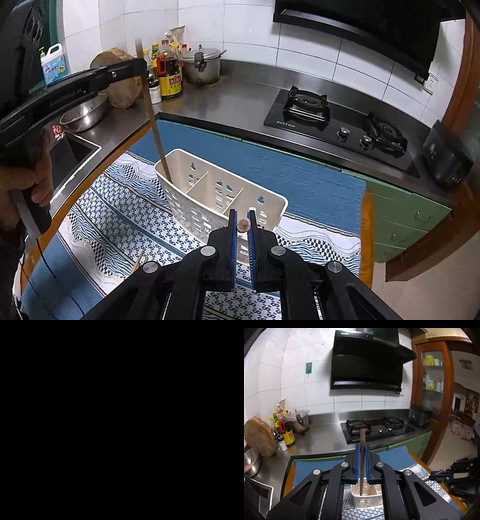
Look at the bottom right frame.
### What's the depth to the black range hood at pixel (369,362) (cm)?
82.2 centimeters

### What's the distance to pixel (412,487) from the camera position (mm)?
48 millimeters

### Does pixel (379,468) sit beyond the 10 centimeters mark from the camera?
No

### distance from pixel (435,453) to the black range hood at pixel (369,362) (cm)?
162.7 centimeters

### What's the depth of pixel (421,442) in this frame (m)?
0.939 meters

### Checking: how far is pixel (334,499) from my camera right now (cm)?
4.0 centimeters

